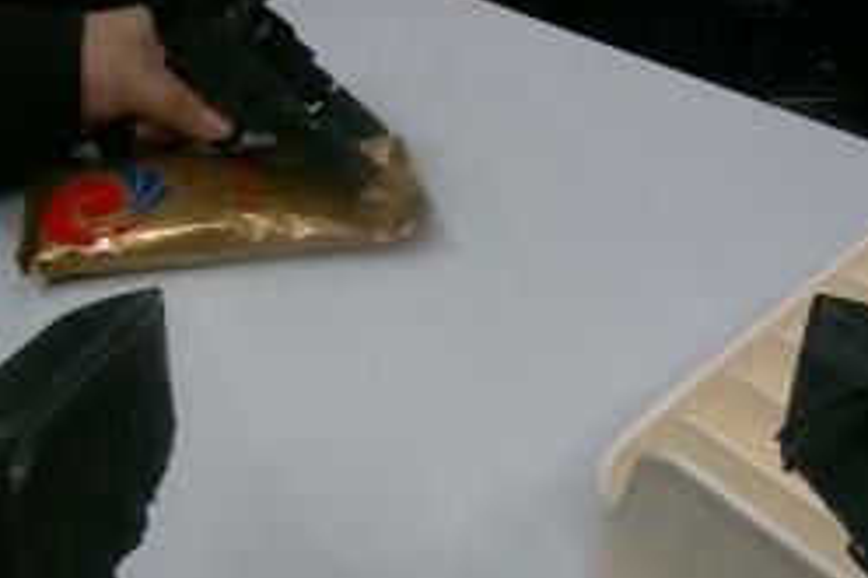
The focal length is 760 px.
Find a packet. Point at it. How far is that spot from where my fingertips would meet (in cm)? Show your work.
Where the fingertips would meet: pixel (461, 341), depth ≈ 11.2 cm
Packet: pixel (152, 211), depth ≈ 35.9 cm
Forward = object depth − fingertip depth = 35.9 − 11.2 = 24.7 cm
Right of the fingertips ≈ -12.6 cm
Down from the fingertips ≈ -4.7 cm
Straight-line distance = √(forward² + right² + down²) = √(24.7² + (-12.6)² + (-4.7)²) = 28.1 cm
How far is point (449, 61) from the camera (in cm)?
56.3
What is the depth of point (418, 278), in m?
0.36
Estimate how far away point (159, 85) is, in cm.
37.4
